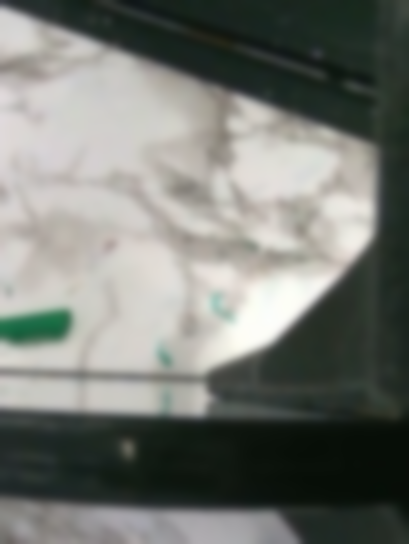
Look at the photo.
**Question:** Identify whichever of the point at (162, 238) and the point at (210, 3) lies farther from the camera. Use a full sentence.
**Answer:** Measured from the camera, the farther of the point at (162, 238) and the point at (210, 3) is the point at (210, 3).

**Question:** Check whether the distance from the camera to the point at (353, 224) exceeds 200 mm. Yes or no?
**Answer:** yes

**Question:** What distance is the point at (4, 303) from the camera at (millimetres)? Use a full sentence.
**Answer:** The point at (4, 303) sits 416 mm from the camera.

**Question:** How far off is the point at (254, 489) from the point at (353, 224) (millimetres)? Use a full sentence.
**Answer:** From the point at (353, 224) to the point at (254, 489) it is 321 mm.

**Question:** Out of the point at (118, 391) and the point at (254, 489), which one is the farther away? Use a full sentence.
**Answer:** Between the point at (254, 489) and the point at (118, 391), the one that lies farther from the camera is the point at (118, 391).

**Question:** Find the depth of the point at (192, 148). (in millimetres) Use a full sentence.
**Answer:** The point at (192, 148) sits 431 mm from the camera.

